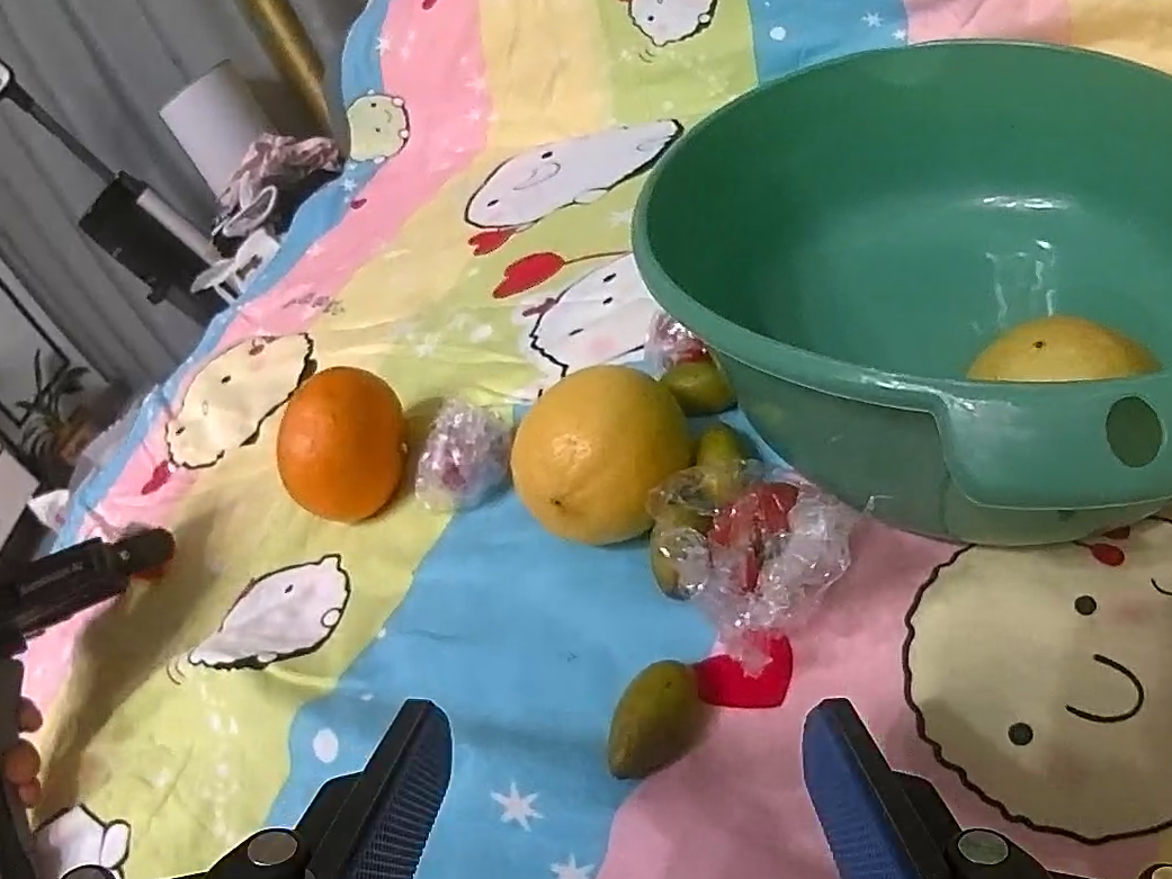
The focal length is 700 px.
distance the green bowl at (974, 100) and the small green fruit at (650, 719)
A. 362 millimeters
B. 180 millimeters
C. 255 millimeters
C

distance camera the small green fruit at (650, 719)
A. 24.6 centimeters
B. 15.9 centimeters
B

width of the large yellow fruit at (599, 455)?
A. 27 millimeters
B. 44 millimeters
B

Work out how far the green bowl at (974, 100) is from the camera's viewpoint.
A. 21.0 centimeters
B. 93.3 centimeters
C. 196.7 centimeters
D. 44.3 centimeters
A

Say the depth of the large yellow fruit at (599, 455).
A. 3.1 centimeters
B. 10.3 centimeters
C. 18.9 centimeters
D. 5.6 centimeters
C

